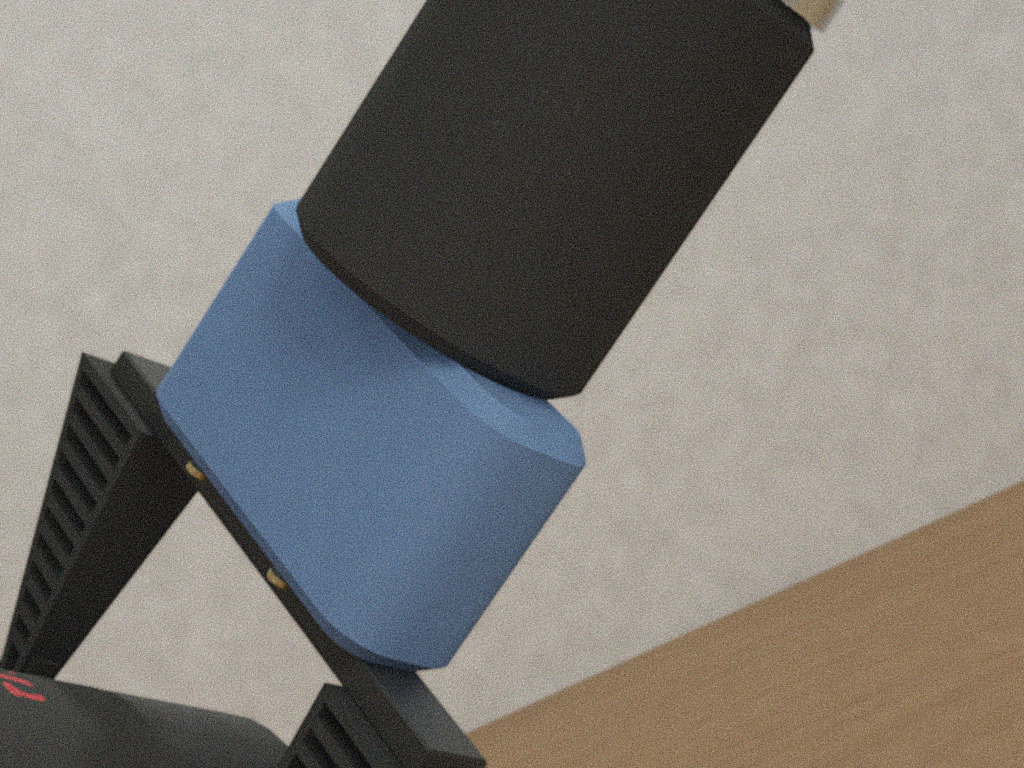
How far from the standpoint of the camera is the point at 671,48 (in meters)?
0.297

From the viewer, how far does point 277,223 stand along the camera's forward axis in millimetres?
349

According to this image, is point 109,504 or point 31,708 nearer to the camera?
point 31,708

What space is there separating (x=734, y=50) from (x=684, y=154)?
18mm

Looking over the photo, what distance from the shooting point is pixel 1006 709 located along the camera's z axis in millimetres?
3016

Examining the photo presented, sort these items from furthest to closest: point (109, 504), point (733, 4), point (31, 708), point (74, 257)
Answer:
1. point (74, 257)
2. point (109, 504)
3. point (31, 708)
4. point (733, 4)

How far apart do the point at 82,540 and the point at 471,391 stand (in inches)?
4.23

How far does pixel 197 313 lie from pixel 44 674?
303.1 centimetres

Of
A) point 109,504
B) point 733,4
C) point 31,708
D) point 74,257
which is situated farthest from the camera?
point 74,257

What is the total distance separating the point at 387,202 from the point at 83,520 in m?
0.109

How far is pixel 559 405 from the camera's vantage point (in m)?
3.678

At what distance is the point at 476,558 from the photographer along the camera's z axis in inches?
12.26

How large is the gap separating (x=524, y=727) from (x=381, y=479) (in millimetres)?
3312

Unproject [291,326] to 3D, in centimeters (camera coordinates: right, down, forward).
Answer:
(-3.9, -1.0, 33.8)

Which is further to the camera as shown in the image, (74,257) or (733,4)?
(74,257)

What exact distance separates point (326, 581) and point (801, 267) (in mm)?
3642

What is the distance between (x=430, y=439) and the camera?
1.006 ft

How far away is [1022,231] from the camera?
13.520 feet

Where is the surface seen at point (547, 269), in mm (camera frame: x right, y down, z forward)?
(6, -18, 306)

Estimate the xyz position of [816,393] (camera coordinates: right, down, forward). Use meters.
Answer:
(0.629, 0.020, 3.920)

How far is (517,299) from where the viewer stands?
1.006 ft

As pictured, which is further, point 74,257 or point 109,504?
point 74,257

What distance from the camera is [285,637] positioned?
346.8cm
